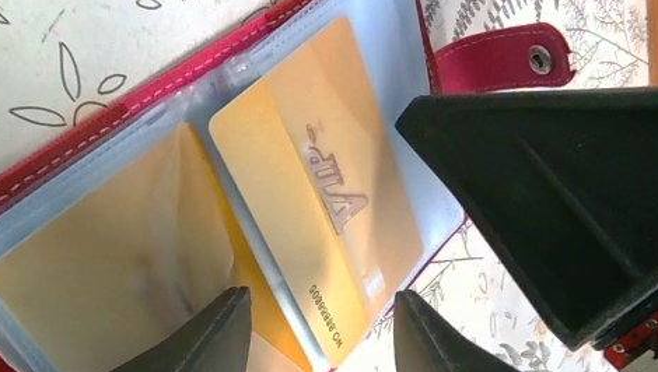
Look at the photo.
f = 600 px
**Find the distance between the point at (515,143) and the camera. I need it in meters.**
From the viewpoint of this photo, the point at (515,143) is 0.158 meters away.

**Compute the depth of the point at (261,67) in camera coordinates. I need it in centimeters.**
Looking through the camera, the point at (261,67) is about 14.5 centimeters away.

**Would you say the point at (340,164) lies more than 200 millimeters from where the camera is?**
No.

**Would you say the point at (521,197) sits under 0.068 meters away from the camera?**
No.

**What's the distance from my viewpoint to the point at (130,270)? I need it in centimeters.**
Along the camera's viewing axis, the point at (130,270) is 12.6 centimeters out.

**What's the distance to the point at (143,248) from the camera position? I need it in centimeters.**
Seen from the camera, the point at (143,248) lies at a depth of 12.8 centimeters.

